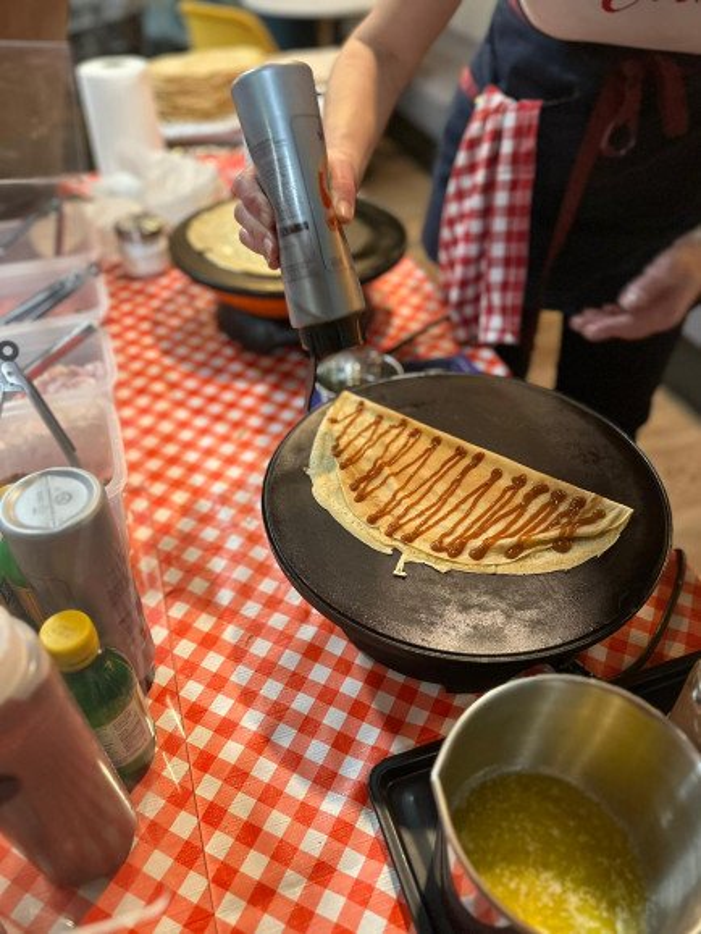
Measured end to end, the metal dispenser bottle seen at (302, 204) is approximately 27 centimeters.
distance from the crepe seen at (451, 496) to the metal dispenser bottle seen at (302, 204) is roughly 31 centimeters
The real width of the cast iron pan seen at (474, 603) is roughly 35 centimeters.
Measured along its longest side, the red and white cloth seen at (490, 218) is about 34 centimeters.
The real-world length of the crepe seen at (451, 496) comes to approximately 30 centimeters.
